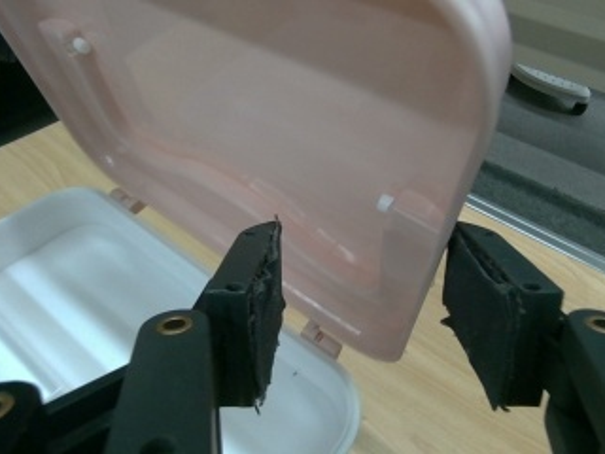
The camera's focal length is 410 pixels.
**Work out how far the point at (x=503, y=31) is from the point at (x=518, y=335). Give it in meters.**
0.051 m

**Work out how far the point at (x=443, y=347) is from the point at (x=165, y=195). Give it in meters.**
0.238 m

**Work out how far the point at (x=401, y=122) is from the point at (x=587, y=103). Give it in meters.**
1.883 m

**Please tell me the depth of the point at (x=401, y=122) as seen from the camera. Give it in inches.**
4.5 in

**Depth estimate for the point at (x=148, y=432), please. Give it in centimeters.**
4.9 cm

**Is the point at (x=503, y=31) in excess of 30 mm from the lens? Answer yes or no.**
yes

